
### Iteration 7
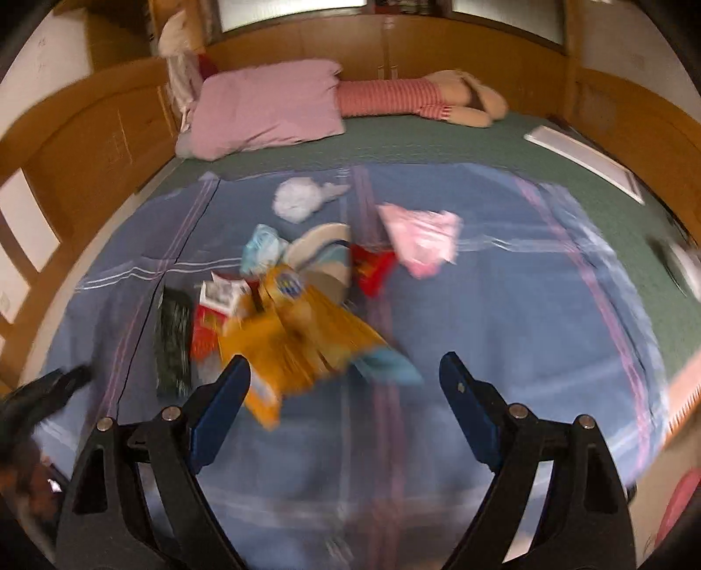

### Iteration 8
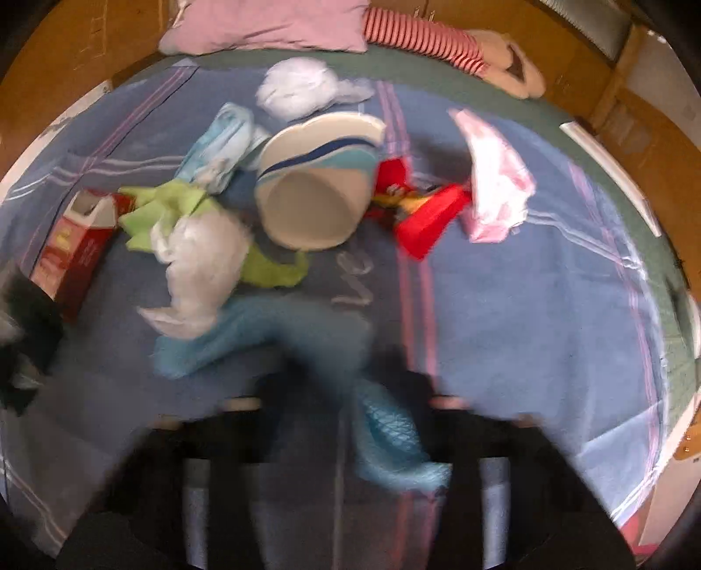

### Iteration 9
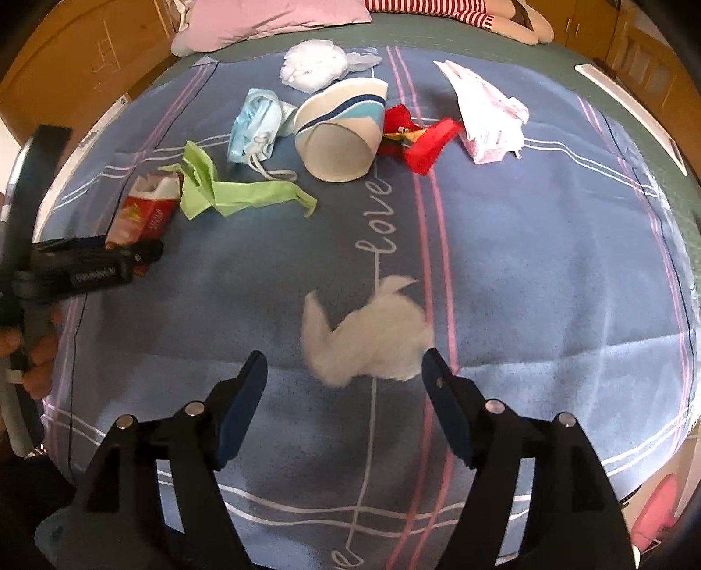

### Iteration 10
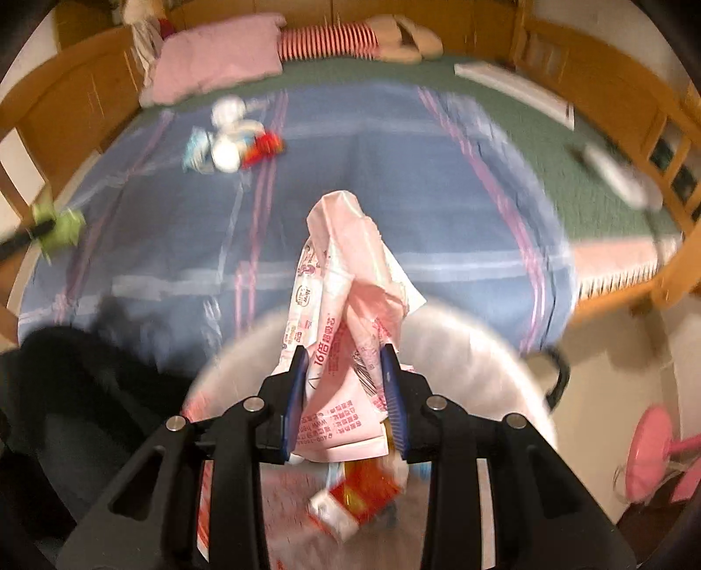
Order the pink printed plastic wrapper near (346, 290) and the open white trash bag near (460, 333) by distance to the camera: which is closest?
The pink printed plastic wrapper
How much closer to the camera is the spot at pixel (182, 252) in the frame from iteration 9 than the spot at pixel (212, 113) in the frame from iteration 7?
475 mm
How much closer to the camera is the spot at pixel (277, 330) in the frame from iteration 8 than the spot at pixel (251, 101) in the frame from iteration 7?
569 mm
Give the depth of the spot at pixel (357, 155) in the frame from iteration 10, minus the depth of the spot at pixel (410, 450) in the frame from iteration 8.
292 mm
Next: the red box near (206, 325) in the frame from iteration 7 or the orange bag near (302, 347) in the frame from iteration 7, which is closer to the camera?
The orange bag
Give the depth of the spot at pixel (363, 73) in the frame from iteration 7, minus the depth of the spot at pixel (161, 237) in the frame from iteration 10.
689 mm
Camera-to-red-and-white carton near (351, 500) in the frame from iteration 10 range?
About 208 mm
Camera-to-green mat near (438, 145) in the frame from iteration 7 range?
About 630 mm
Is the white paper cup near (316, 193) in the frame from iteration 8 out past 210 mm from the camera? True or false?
False
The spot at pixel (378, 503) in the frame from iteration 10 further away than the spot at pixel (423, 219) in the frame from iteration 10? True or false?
False
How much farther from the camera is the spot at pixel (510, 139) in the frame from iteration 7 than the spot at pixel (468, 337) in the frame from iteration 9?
551 mm
